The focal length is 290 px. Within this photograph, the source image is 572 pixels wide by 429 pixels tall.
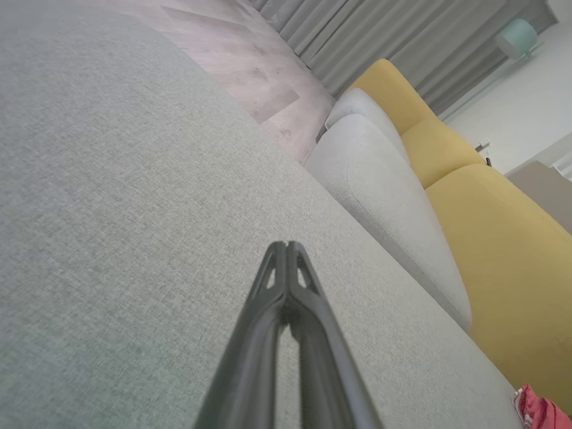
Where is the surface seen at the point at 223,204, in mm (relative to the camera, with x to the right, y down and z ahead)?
(-48, -8, 223)

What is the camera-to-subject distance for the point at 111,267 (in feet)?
0.460

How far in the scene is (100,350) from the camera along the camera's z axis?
118mm

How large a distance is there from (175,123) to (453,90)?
3.774 m

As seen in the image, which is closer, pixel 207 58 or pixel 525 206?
pixel 525 206

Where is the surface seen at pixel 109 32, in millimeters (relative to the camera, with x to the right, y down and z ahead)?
(-171, -176, 279)

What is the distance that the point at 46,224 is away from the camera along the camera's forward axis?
0.132 m

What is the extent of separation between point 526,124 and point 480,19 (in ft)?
5.608

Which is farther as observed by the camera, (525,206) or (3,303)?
(525,206)

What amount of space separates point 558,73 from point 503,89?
0.515m

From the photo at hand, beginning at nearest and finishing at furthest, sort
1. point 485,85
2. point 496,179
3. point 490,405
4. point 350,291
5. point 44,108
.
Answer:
point 44,108 → point 350,291 → point 490,405 → point 496,179 → point 485,85

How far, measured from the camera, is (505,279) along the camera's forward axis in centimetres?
84.1

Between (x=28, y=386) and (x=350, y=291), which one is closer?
(x=28, y=386)

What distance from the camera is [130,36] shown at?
303mm

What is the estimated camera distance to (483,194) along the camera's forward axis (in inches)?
48.31

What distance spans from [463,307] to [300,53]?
338.3 centimetres

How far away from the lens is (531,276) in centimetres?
79.0

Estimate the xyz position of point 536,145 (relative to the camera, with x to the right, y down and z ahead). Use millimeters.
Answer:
(1465, -404, 1672)

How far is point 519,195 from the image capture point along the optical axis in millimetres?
1137

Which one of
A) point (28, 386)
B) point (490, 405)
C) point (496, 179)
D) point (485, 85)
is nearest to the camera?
point (28, 386)

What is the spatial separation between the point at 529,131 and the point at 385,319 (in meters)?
2.209

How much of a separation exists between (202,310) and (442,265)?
0.757 m

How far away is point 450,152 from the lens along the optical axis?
5.651 feet
